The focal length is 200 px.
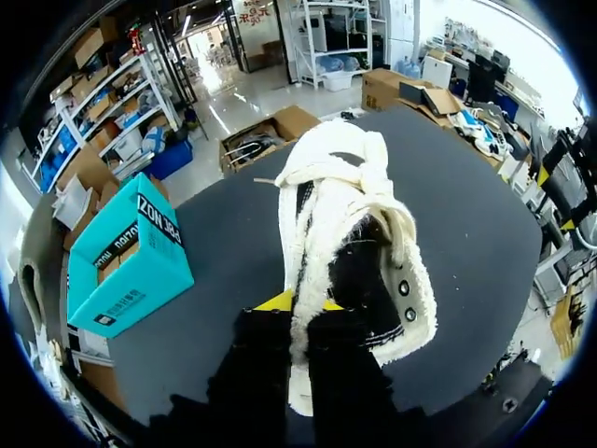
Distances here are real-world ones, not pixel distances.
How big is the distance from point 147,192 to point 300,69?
328.5 cm

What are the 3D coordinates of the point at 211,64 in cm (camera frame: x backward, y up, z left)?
(-350.6, 395.1, 228.8)

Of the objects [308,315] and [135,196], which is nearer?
[308,315]

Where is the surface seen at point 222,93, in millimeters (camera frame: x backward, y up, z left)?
(-3088, 2460, 1534)

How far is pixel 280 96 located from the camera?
250.5 centimetres

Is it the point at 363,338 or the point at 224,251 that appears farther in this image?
the point at 224,251

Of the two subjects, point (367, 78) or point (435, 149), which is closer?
point (435, 149)

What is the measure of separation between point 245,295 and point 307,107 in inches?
95.60

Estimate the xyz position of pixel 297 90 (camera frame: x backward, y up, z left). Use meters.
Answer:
(-2.587, 1.995, 0.053)

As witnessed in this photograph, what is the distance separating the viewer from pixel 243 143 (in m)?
1.344

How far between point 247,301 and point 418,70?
12.818 feet

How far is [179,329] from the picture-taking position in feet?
0.884

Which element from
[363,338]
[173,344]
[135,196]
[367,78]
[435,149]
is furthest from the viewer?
[367,78]

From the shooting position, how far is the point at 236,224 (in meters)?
0.377

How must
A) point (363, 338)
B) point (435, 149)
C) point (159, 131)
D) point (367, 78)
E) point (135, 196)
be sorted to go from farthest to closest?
point (159, 131) > point (367, 78) > point (435, 149) > point (135, 196) > point (363, 338)

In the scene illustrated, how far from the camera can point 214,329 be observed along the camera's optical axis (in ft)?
0.877

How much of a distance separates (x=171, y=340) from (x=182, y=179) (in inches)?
74.54

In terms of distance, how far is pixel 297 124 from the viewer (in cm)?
129.9

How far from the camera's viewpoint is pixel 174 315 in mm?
285

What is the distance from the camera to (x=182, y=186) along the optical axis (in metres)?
1.695

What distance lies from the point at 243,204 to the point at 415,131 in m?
0.527

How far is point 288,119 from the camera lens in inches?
53.61

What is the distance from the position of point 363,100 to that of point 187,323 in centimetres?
203.7
